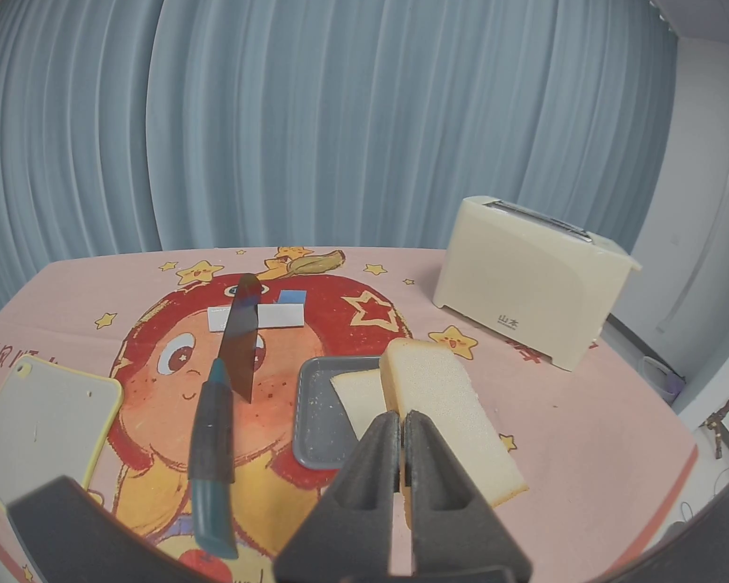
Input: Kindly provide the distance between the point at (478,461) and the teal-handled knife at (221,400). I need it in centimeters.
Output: Approx. 15.1cm
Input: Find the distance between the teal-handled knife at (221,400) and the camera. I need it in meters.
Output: Approx. 0.142m
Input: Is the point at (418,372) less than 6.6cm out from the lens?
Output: No
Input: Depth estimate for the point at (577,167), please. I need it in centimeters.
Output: Approx. 96.5cm
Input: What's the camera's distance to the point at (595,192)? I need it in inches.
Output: Approx. 41.3in
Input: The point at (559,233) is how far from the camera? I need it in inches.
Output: Approx. 8.3in
